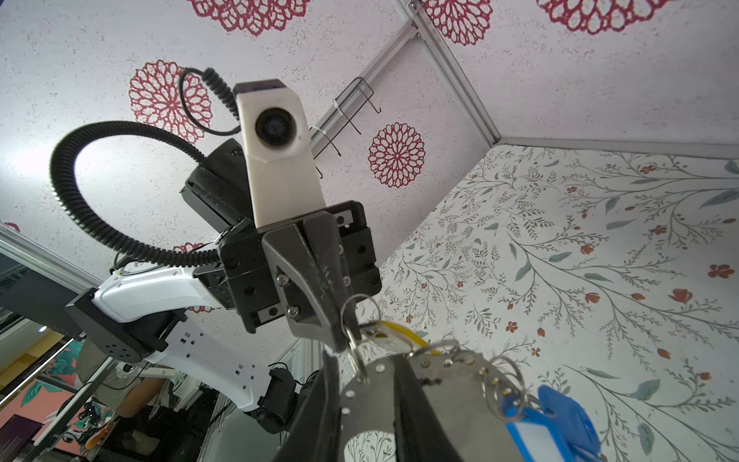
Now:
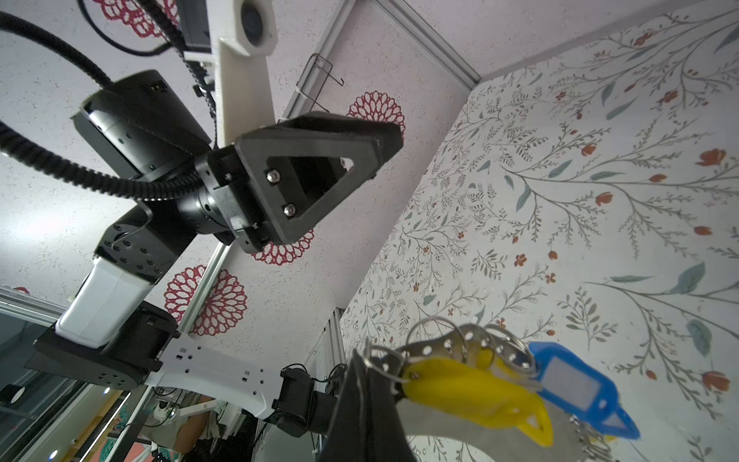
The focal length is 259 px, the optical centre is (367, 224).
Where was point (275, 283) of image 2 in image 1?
hidden
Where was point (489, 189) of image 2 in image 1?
[493, 250]
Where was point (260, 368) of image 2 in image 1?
[251, 363]
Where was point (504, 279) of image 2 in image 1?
[494, 339]
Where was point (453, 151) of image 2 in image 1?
[464, 200]
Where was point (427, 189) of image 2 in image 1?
[433, 227]
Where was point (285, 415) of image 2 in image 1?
[267, 412]
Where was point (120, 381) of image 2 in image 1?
[125, 354]
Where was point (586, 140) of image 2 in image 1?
[586, 240]
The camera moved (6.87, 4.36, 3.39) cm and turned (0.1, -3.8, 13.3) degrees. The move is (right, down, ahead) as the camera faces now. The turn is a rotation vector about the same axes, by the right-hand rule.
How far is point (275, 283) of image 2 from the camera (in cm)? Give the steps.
In image 1: hidden, so can't triangulate
Estimated depth ≈ 75.2 cm
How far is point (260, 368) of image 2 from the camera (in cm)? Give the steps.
In image 1: (251, 363)
Lens distortion: small, but non-square pixels can throw off triangulation
Estimated depth ≈ 45.0 cm
